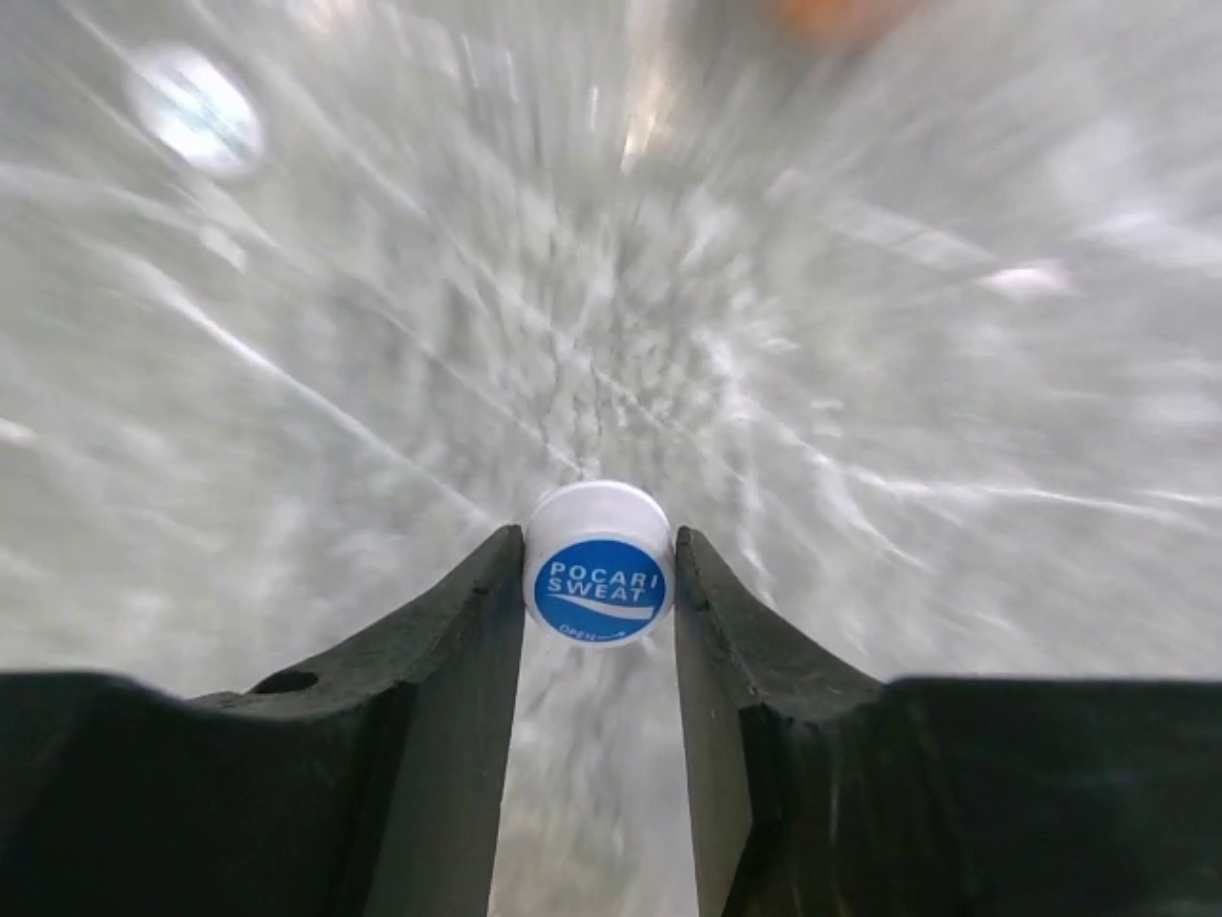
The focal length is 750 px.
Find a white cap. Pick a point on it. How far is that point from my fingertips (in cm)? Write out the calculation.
Where the fingertips would meet: pixel (598, 547), depth ≈ 14.9 cm
White cap: pixel (600, 543), depth ≈ 13.0 cm
Forward = object depth - fingertip depth = 13.0 - 14.9 = -1.9 cm
Right of the fingertips ≈ 0.1 cm
Down from the fingertips ≈ -0.3 cm
Distance = sqrt(forward^2 + right^2 + down^2) = sqrt((-1.9)^2 + 0.1^2 + (-0.3)^2) = 1.9 cm
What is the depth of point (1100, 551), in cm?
33.8
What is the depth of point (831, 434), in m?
0.30
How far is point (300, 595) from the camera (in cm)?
30.1
